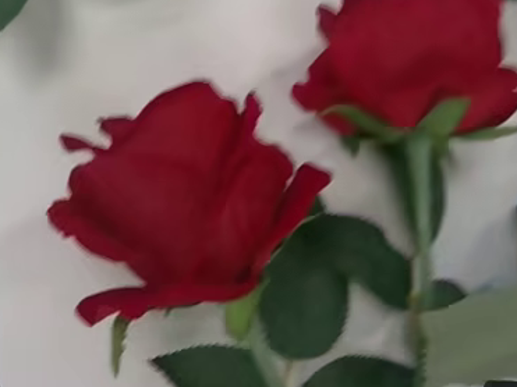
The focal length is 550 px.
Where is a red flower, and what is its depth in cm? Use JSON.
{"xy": [191, 192], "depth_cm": 15.5}
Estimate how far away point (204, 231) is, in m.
0.15
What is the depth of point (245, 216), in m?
0.16
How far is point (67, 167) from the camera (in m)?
0.21
